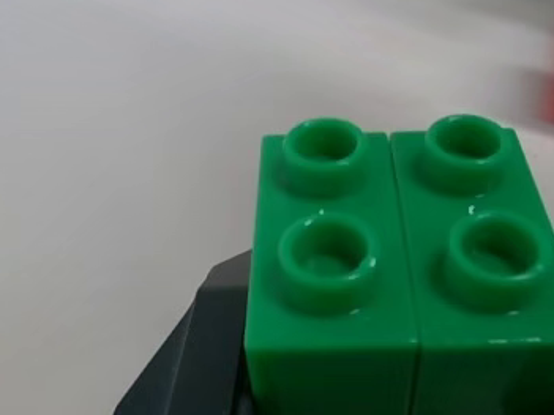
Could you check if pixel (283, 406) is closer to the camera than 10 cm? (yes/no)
yes
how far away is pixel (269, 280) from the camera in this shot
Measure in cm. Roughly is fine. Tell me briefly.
About 7 cm.
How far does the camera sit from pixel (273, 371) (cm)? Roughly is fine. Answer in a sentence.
Pixel (273, 371) sits about 6 cm away.
